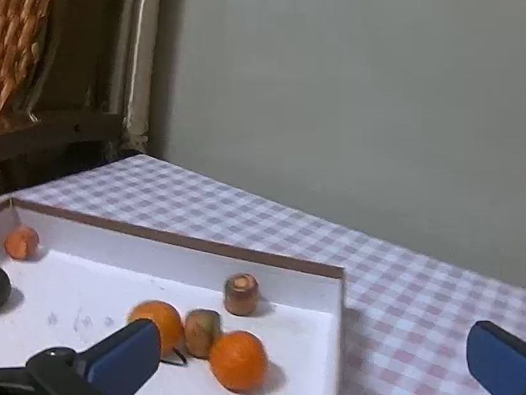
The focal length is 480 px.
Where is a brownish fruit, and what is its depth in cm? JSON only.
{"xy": [204, 330], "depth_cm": 31.4}
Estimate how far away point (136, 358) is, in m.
0.108
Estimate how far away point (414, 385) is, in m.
0.332
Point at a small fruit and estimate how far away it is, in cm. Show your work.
Location: (239, 362)
Endpoints: (209, 361), (268, 361)
Size in the image = 268 − 209 = 59 px
True size ≈ 3.8 cm
Distance = focal length × true size ÷ size in the image = 480 × 3.8 ÷ 59 = 30.9 cm
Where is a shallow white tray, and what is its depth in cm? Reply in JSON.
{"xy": [94, 269], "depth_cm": 39.4}
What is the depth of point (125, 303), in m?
0.360
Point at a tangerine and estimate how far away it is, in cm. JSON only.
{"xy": [172, 330], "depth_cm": 30.2}
